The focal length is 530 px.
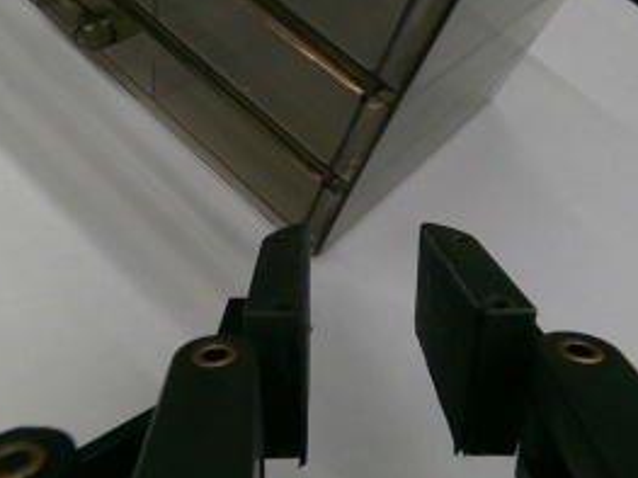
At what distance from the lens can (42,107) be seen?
0.177 metres

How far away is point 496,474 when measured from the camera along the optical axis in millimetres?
153

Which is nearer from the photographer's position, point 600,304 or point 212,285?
point 212,285

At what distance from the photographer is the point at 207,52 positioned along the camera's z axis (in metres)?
0.150

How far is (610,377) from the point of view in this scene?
63 millimetres

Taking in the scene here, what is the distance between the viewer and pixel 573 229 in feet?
0.701

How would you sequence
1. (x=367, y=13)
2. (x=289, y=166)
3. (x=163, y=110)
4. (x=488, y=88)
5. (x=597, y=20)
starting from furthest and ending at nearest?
1. (x=597, y=20)
2. (x=488, y=88)
3. (x=163, y=110)
4. (x=289, y=166)
5. (x=367, y=13)

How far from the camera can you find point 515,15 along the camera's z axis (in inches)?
5.70

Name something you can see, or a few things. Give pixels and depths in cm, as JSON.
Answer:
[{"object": "drawer pulls", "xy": [64, 8], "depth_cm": 17.9}]

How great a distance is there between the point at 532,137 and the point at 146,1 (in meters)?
0.171

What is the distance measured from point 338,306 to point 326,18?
0.087 meters

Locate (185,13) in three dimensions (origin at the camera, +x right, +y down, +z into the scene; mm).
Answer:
(-38, -64, 147)

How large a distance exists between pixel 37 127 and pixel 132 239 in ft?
0.172

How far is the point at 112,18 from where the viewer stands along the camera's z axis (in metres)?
0.170

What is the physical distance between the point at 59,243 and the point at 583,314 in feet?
0.586

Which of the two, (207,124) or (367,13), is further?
(207,124)

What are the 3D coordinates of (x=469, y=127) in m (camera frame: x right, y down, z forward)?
(0.066, -0.049, 0.229)

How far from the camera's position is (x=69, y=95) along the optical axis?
18.3 centimetres
